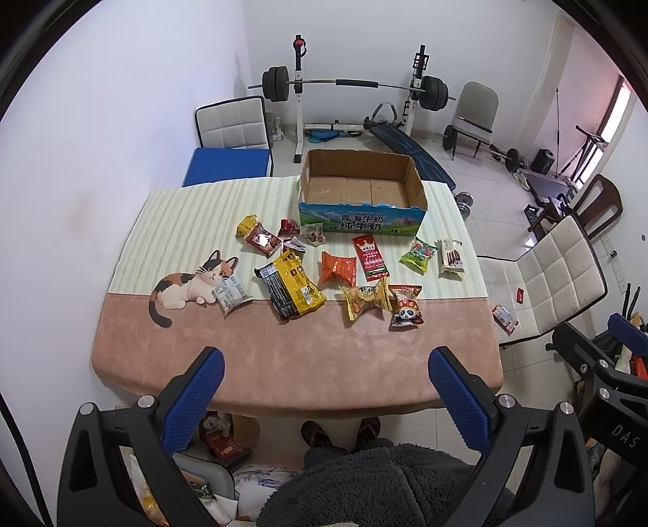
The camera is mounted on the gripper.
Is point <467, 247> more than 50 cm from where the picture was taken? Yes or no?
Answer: Yes
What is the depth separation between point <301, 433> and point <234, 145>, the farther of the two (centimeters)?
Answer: 15.6 cm
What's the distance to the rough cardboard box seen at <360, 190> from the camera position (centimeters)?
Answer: 74.4 cm
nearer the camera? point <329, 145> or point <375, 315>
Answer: Point <375, 315>
